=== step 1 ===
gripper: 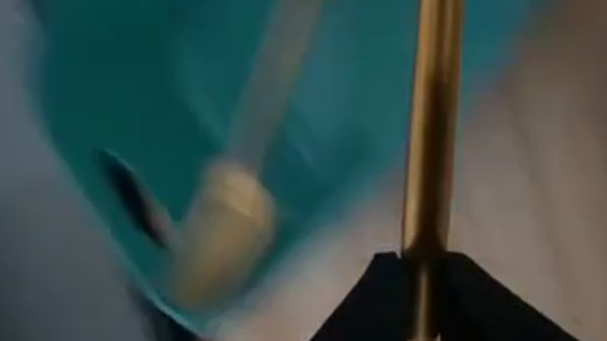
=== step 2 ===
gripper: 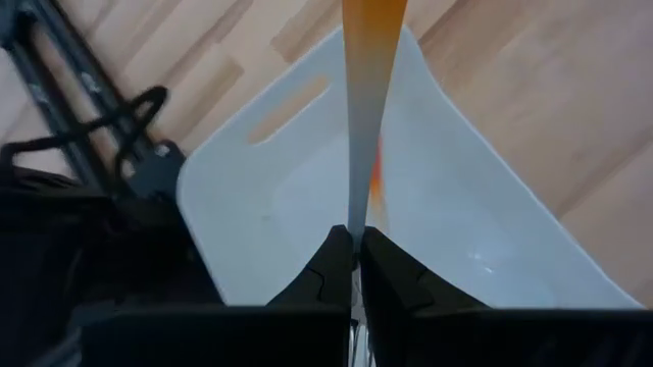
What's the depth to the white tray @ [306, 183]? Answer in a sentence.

Relative to the camera, the white tray @ [306, 183] sits at a depth of 23.5 cm.

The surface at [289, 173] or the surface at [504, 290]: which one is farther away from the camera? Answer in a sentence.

Seen from the camera, of the surface at [289, 173] and the surface at [504, 290] the further one is the surface at [289, 173].

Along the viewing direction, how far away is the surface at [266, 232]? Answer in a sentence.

In this image, the depth of the surface at [266, 232] is roughly 23.9 cm.

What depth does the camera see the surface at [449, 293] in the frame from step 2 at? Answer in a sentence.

The surface at [449, 293] in the frame from step 2 has a depth from the camera of 6.4 cm.

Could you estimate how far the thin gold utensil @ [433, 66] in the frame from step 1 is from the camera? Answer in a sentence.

The camera depth at the thin gold utensil @ [433, 66] in the frame from step 1 is 9.1 cm.

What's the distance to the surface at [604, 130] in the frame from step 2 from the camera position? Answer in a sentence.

The surface at [604, 130] in the frame from step 2 is at a depth of 18.3 cm.

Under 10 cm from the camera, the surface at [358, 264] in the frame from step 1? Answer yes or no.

no

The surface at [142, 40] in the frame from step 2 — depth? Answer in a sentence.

Measured from the camera, the surface at [142, 40] in the frame from step 2 is 30.9 cm away.

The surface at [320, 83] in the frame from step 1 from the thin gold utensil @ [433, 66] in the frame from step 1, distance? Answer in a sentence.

The thin gold utensil @ [433, 66] in the frame from step 1 lies at a distance from the surface at [320, 83] in the frame from step 1 of about 17.8 cm.

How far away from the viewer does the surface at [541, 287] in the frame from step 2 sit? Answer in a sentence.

The camera depth at the surface at [541, 287] in the frame from step 2 is 18.2 cm.

